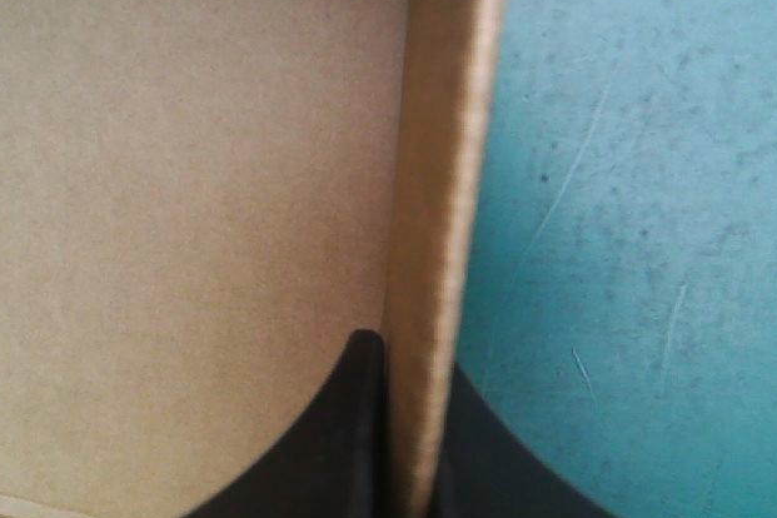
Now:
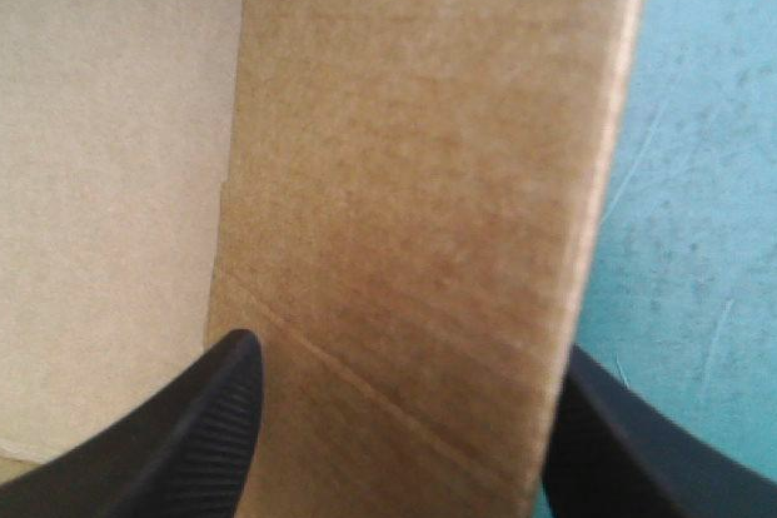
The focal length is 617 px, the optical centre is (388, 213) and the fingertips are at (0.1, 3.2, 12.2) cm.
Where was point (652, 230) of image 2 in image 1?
[602, 218]
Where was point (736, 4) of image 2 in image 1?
out of view
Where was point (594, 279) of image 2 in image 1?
[545, 270]
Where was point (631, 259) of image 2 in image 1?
[582, 248]
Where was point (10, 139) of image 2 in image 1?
out of view
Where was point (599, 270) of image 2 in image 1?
[551, 260]
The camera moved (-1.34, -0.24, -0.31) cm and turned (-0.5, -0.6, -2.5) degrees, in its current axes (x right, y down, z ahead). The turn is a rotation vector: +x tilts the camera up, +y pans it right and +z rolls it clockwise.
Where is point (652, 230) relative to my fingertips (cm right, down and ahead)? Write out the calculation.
In image 1: (602, 218)
Lens distortion: small
Without the rotation = (602, 218) rotated by (0.5, 0.6, 2.5) degrees = (609, 222)
Parallax in x = 609 - 652 = -43 px
Pixels from centre = 609 - 388 = 221 px
Depth = (focal length * move right - pixels from centre * move ahead) / parallax = (617 * (-1.34) - 221 * (-0.31)) / (-43) = (-826.78 - (-68.51)) / (-43) = -758.27 / (-43) = 17.6 cm
Right of the camera = (x - centre x) * depth / focal length = (652 - 388) * 17.6 / 617 = 7.5 cm
Down from the camera = (y - centre y) * depth / focal length = (230 - 213) * 17.6 / 617 = 0.5 cm
Offset = (right, down, depth) - fingertips = (7.5, 0.5, 17.6) - (0.1, 3.2, 12.2) = (7.4, -2.7, 5.4) cm
Would the fingertips close on that exact spot? no
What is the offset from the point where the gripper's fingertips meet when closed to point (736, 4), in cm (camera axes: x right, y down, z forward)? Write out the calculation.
In image 1: out of view, so can't triangulate
Depth by eye ~ 16.8 cm
Right of the camera = (x - centre x) * depth / focal length = (736 - 388) * 16.8 / 617 = 9.5 cm
Down from the camera = (y - centre y) * depth / focal length = (4 - 213) * 16.8 / 617 = -5.7 cm
Offset = (right, down, depth) - fingertips = (9.5, -5.7, 16.8) - (0.1, 3.2, 12.2) = (9.4, -8.9, 4.6) cm
Would the fingertips close on that exact spot? no
